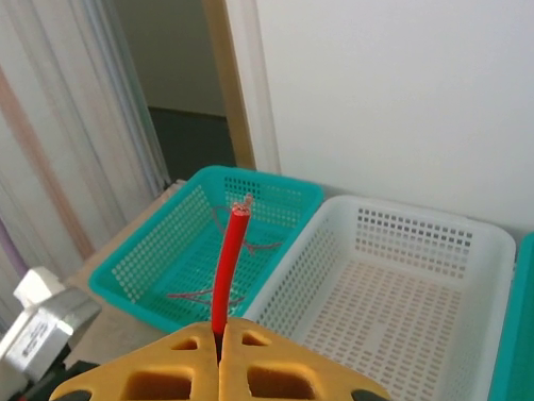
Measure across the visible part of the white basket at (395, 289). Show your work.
Real size ≈ 29.0 cm
Edge pixels: (307, 226), (495, 359)
Size in pixels = √((495 − 307)² + (359 − 226)²) = 230 px
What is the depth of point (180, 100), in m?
3.135
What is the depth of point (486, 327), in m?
0.460
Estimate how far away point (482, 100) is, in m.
0.593
